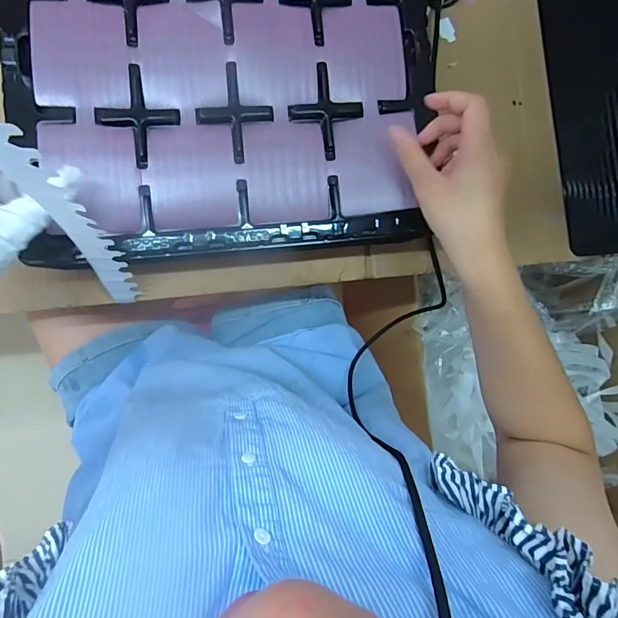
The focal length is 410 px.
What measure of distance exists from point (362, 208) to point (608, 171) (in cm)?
27.6

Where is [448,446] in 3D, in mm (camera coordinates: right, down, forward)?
(249, 244, 788)

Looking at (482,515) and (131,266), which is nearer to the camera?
(482,515)

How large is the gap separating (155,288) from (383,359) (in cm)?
53.3

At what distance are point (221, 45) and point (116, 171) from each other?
143mm

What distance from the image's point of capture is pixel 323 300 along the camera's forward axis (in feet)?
1.887

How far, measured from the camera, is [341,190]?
14.44 inches

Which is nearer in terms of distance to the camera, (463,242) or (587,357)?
(463,242)

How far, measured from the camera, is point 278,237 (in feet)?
1.175

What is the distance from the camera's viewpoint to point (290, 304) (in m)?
0.553

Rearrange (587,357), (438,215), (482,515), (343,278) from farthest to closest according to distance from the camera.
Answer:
(587,357), (343,278), (438,215), (482,515)

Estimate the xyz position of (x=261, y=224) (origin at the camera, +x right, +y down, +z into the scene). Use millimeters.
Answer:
(-42, -76, 354)

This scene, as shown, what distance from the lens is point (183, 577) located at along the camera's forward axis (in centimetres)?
22.9

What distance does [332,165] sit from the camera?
1.201 feet

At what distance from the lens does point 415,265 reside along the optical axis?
1.539 feet

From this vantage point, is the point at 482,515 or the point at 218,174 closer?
the point at 482,515

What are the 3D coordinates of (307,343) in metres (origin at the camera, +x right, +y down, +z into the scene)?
(-0.004, 0.043, 0.549)

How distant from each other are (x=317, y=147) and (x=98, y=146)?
0.187 meters

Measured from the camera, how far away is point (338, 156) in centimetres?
36.7

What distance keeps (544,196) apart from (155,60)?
0.450 metres

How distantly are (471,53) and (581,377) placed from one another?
63.8cm

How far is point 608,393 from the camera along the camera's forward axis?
844mm

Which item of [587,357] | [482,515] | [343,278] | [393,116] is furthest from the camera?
[587,357]
